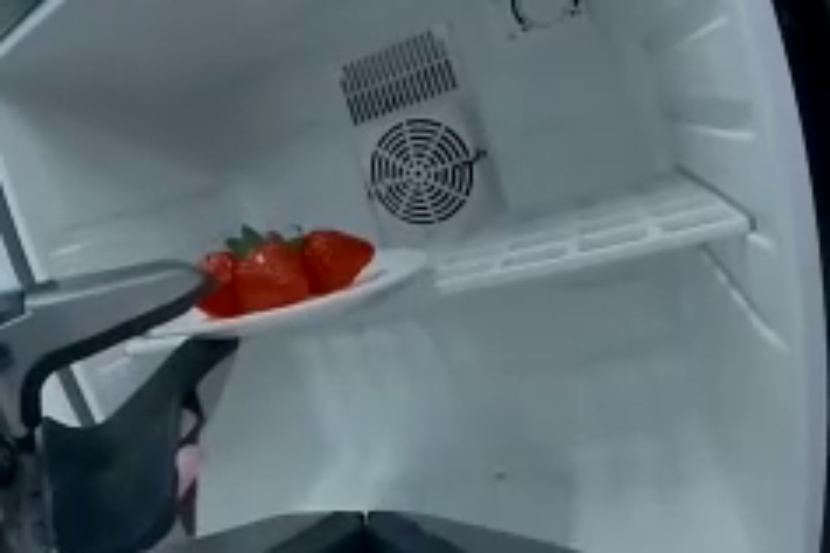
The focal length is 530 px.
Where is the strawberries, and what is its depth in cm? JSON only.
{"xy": [288, 267], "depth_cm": 22.9}
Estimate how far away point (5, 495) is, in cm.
12.1
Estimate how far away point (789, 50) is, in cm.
13.0
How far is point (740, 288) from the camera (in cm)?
21.4
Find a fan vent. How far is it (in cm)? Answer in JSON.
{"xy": [418, 180], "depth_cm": 39.2}
